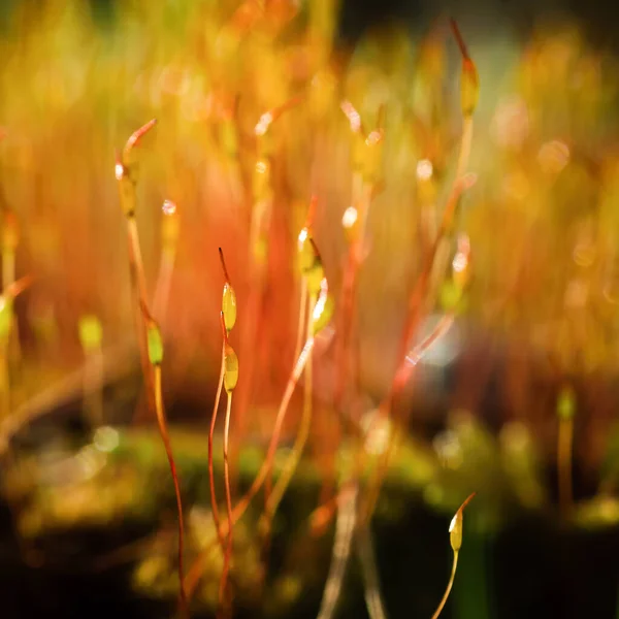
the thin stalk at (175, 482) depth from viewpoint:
4 cm.
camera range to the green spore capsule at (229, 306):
4 cm.
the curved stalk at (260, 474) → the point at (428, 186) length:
2 cm.
